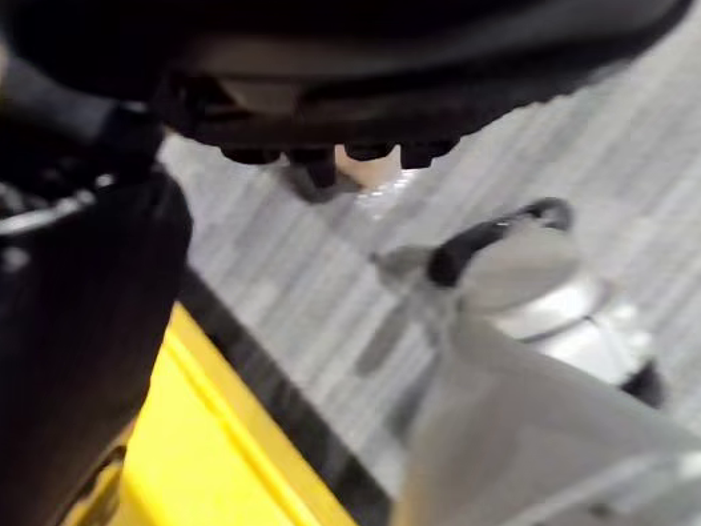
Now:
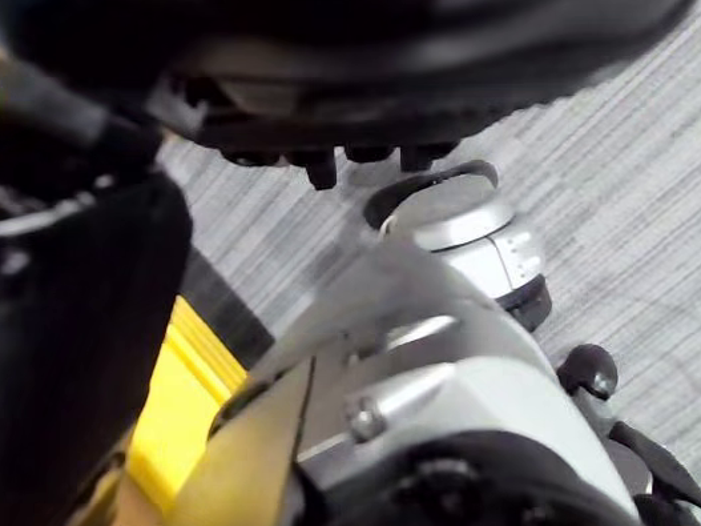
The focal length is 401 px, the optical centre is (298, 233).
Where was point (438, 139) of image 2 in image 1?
on the gripper
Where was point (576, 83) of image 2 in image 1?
on the gripper
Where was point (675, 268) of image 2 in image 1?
out of view
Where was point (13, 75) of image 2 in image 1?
on the gripper
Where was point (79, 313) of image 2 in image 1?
on the gripper
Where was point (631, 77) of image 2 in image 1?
out of view
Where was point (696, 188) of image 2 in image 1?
out of view
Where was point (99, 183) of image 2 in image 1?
on the gripper
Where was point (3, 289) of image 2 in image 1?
on the gripper
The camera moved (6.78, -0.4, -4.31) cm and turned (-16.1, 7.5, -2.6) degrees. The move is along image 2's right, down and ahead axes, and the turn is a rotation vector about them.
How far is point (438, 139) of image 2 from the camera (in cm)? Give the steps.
Same point in image 1: it moves with the camera, so can't triangulate
Depth ≈ 8.2 cm
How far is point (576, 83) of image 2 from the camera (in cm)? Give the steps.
Same point in image 1: it moves with the camera, so can't triangulate
Depth ≈ 6.5 cm
